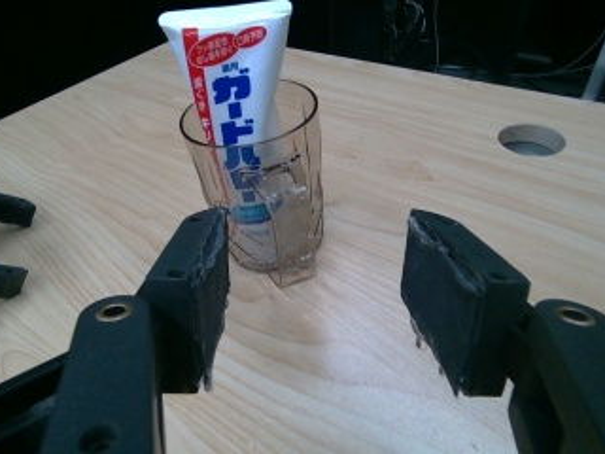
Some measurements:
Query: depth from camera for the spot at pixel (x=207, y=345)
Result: Depth: 0.080 m.
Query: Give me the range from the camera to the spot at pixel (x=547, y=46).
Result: 1.857 m from the camera.
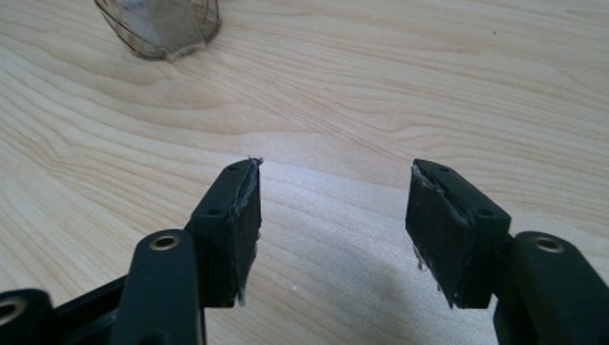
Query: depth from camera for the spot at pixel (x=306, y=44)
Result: Depth: 0.212 m.
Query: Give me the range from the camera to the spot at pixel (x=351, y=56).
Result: 0.200 m from the camera.
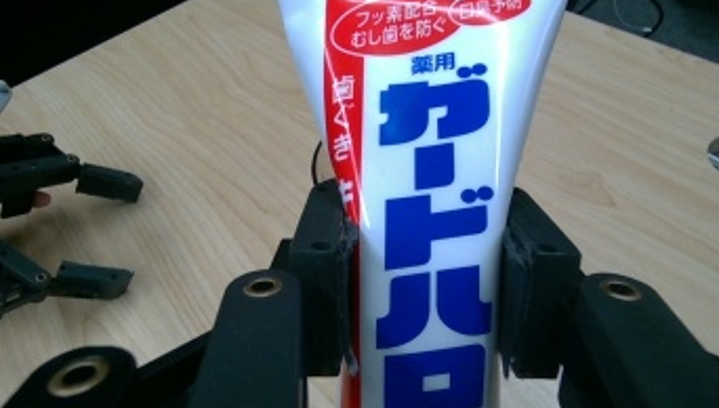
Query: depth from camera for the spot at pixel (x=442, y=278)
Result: Depth: 0.084 m.
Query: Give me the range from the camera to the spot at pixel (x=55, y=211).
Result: 0.353 m from the camera.
